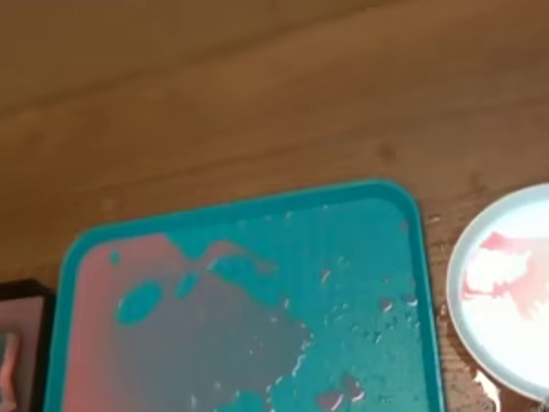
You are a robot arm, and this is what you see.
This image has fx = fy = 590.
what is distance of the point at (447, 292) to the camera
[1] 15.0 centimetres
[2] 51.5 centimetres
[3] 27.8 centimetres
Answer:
[2]
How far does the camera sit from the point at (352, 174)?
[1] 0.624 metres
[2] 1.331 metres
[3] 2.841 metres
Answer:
[1]
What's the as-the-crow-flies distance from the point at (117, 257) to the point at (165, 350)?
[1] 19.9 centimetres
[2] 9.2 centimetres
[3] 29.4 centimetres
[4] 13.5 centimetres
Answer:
[4]
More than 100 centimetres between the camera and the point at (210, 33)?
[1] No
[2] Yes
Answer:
[1]
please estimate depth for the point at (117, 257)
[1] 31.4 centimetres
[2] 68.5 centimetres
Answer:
[2]
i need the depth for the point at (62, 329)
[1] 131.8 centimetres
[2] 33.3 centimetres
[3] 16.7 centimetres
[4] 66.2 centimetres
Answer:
[4]
